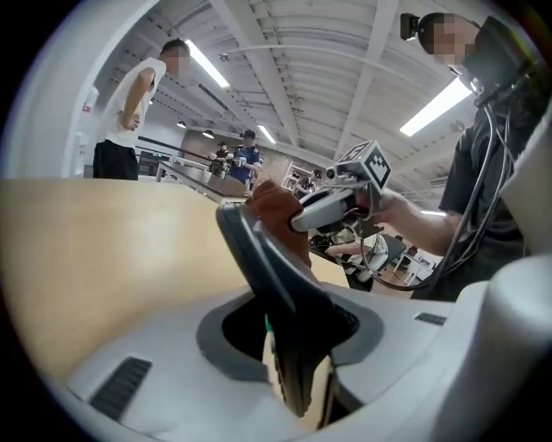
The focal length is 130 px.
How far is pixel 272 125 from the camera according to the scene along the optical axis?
12.976 ft

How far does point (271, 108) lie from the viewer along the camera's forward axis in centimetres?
290.9

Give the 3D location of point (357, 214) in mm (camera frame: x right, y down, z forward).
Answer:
(113, -4, 187)

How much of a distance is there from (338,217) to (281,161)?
456.2cm

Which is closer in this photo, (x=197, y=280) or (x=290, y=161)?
(x=197, y=280)

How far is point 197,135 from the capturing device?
397.2 centimetres

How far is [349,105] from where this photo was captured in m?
1.88

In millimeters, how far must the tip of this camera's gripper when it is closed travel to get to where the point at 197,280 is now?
194

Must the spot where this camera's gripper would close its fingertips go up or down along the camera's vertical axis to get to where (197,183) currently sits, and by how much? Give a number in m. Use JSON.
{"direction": "up", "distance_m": 0.336}

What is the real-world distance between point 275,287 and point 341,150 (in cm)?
419.6

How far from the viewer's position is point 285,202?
0.550 ft

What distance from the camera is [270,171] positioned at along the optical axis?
4352 mm

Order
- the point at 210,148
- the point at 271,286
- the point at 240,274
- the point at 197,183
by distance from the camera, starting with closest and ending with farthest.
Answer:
1. the point at 271,286
2. the point at 240,274
3. the point at 197,183
4. the point at 210,148

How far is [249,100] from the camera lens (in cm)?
276.3

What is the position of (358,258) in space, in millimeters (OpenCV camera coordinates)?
(611, 347, 971)

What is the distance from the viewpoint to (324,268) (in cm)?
44.5

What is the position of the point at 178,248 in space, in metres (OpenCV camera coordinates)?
(-0.234, 0.069, 0.235)

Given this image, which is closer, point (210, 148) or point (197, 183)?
point (197, 183)

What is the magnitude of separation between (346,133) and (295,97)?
55.02 inches

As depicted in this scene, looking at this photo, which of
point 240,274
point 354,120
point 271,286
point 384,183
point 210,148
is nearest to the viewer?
point 271,286

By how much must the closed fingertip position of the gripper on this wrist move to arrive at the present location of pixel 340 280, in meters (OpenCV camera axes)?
(0.183, 0.168, 0.291)

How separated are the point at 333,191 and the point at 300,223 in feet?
0.26

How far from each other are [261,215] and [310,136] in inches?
180.10

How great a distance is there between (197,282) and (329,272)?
0.41 m

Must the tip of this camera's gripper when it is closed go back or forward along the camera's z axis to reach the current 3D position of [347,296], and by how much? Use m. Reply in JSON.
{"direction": "back", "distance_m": 0.041}

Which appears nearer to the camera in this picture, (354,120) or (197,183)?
(197,183)

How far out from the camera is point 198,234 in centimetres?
32.1
